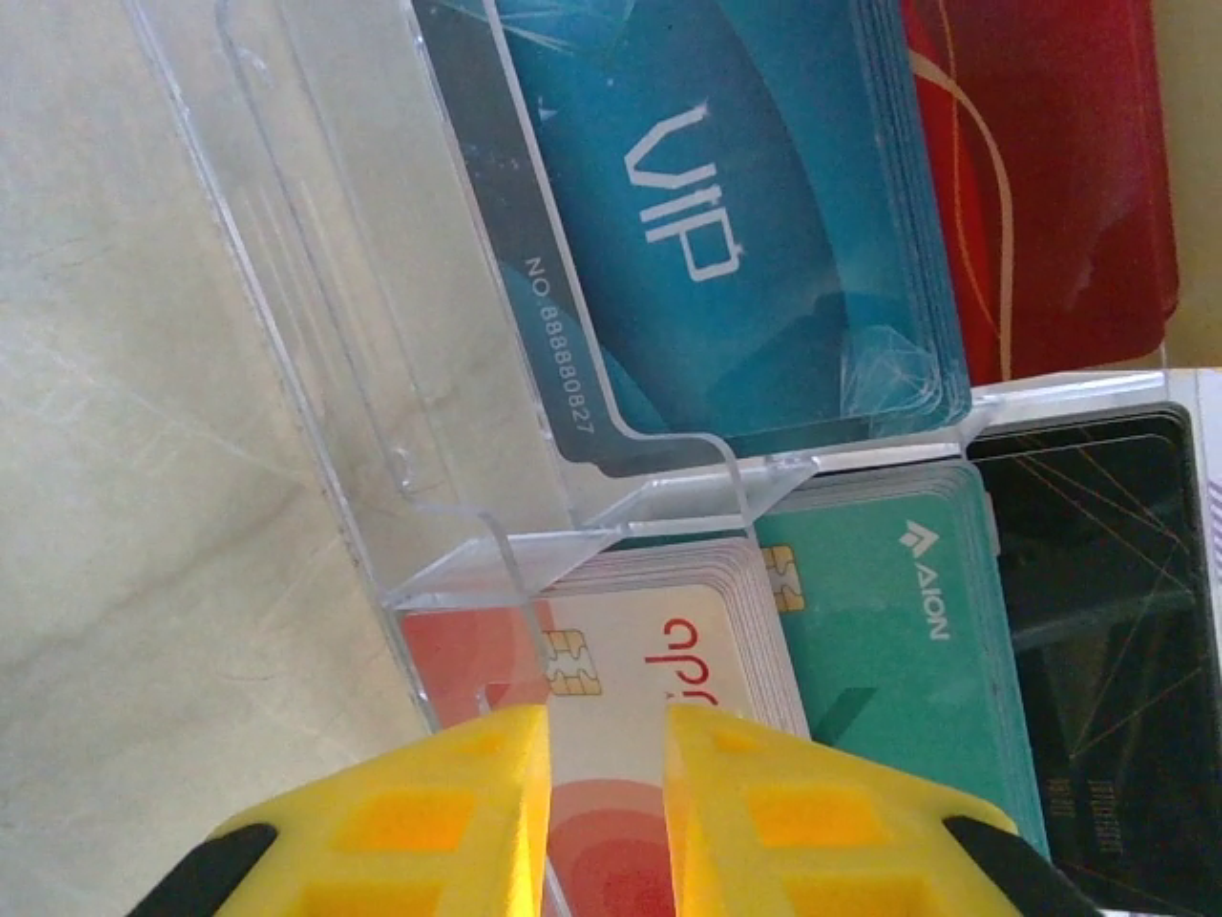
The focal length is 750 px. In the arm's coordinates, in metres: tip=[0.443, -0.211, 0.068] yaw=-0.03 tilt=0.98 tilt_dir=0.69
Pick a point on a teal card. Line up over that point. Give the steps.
Teal card: at (881, 558)
Spot straight below the gripper: (412, 703)
Offset right in the picture ~ 0.031 m
Offset up in the picture ~ 0.022 m
Picture right, in the arm's axes = (cos(yaw), sin(yaw)) = (cos(-0.03), sin(-0.03)) = (1.000, -0.030)
Picture up, in the arm's axes = (-sin(yaw), cos(yaw)) = (0.030, 1.000)
Move = offset right * picture right + offset up * picture up = 0.031 * (1.000, -0.030) + 0.022 * (0.030, 1.000) = (0.032, 0.021) m
New position = tip + move = (0.443, -0.211) + (0.032, 0.021) = (0.475, -0.190) m
Length of the move = sqrt(0.032**2 + 0.021**2) = 0.038 m
Lined up before the move (within 0.02 m)? 0.038 >= 0.02, so no
